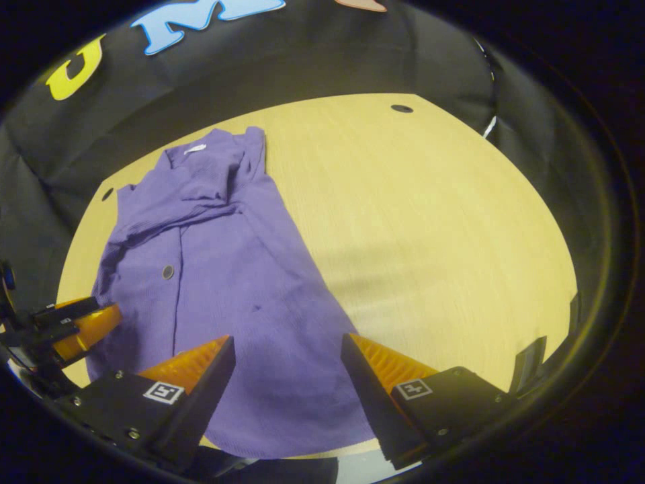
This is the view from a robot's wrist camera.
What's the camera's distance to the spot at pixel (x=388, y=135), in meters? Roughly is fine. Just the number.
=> 0.33
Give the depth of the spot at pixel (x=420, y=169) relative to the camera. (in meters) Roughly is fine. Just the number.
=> 0.27
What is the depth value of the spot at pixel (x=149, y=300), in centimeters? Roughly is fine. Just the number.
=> 19
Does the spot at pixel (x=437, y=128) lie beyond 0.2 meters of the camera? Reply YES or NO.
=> YES
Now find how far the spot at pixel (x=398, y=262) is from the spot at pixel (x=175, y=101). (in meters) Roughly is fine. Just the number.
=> 0.66
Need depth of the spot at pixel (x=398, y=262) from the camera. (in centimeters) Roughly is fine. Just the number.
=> 20
